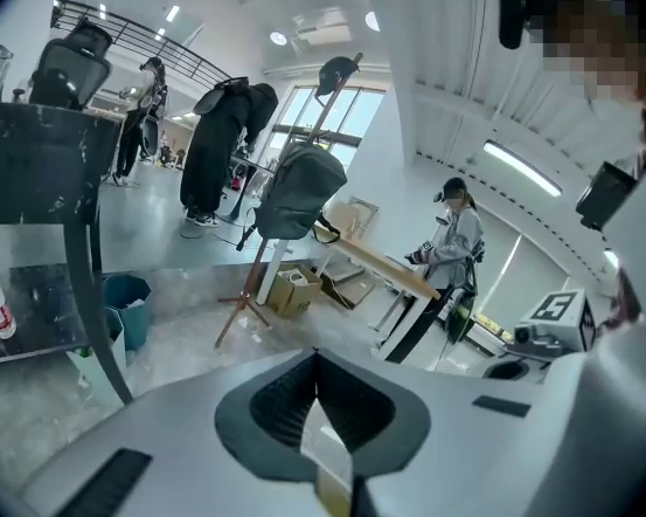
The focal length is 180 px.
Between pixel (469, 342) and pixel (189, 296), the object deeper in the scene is pixel (469, 342).
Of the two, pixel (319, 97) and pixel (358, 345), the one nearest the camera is pixel (319, 97).
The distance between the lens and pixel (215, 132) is thirty-nine inches.
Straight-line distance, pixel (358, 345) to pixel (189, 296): fifty-two inches.
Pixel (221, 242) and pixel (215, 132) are thirty-three inches apart.
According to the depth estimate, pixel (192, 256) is thirty-six inches from the camera.
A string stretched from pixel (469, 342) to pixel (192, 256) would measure one hundred seventy-five inches.
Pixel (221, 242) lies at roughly fifty inches from the camera.
